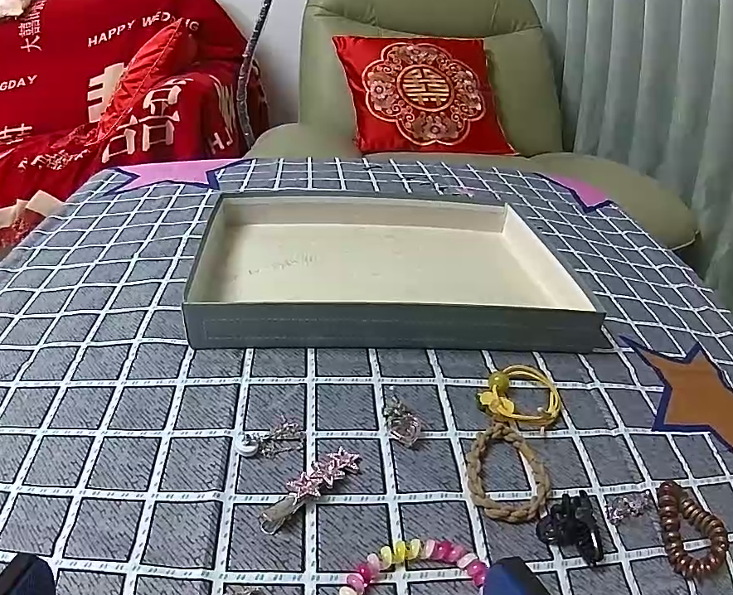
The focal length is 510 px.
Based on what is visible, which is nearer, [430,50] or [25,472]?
[25,472]

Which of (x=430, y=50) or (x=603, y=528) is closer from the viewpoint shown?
(x=603, y=528)

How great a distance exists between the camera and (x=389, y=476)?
245 millimetres

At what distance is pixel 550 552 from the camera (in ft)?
0.696

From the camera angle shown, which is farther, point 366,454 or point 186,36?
point 186,36

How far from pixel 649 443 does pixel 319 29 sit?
1.414m

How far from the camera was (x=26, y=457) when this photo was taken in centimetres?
22.7

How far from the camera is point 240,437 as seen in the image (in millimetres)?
256

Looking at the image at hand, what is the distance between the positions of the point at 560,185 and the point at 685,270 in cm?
26.1

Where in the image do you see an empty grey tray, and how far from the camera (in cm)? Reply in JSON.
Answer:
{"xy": [394, 331], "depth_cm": 32.9}

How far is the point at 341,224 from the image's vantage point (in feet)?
1.652

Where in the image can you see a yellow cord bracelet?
(522, 397)

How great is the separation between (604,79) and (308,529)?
1.544 meters

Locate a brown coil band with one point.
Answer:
(692, 529)

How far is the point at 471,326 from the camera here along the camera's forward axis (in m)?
0.334

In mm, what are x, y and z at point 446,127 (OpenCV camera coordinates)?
(211, -431, 1234)

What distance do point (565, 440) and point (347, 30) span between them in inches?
54.03

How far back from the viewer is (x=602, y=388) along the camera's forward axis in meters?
0.325

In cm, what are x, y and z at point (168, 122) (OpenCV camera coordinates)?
(-40.3, -40.0, 101.4)

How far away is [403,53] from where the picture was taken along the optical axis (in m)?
1.258
